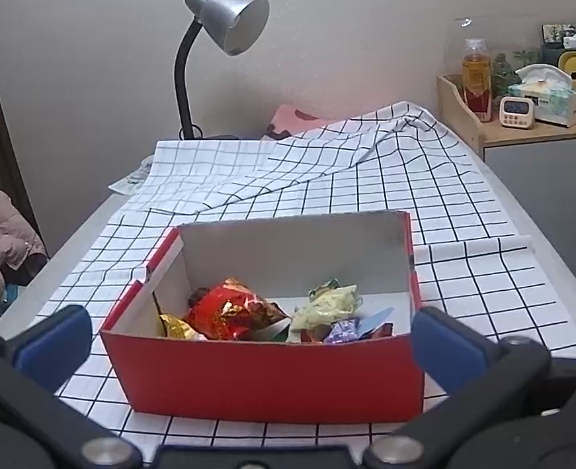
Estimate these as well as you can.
1. How far is the spot at 548,289 from me, looking through this camera, in millimetres? Tell me briefly.
The estimated depth of the spot at 548,289 from the camera is 533mm.
2. Can you tell how far the spot at 161,18 is from the camera, in millimetres? Tell me briefly.
The z-distance from the camera to the spot at 161,18 is 1160mm.
3. From this vantage point, how far off is the spot at 215,88, in millimetres? Tell me briefly.
The camera sees the spot at 215,88 at a depth of 1247mm.
4. Estimate how far the spot at 161,18 lies from the spot at 548,289 in the physical scene. (in millimetres) Tell me briefly.
Taking depth into account, the spot at 548,289 and the spot at 161,18 are 1093mm apart.
5. Checking: how far is the spot at 356,398 from my camera right now, in millimetres? Tell me briefly.
The range from the camera to the spot at 356,398 is 399mm.
6. i need the depth for the spot at 5,154
(in millimetres) Tell me briefly.
The spot at 5,154 sits 2648mm from the camera.
7. depth of the spot at 212,169
(in millimetres) Tell me briefly.
The distance between the lens and the spot at 212,169 is 1056mm.
